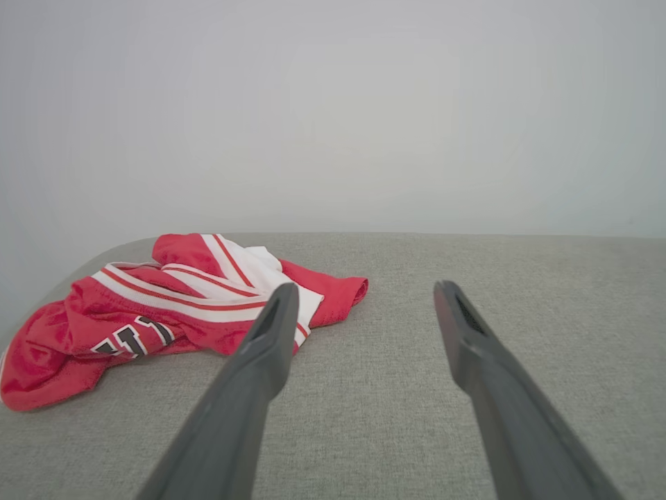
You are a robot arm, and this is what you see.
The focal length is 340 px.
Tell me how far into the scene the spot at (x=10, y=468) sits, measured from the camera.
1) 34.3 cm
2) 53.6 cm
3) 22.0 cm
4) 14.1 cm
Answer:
3
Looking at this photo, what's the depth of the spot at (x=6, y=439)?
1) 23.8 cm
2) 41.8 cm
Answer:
1
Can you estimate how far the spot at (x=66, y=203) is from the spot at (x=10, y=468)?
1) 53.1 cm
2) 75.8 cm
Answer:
1
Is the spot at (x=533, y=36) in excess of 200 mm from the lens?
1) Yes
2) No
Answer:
1
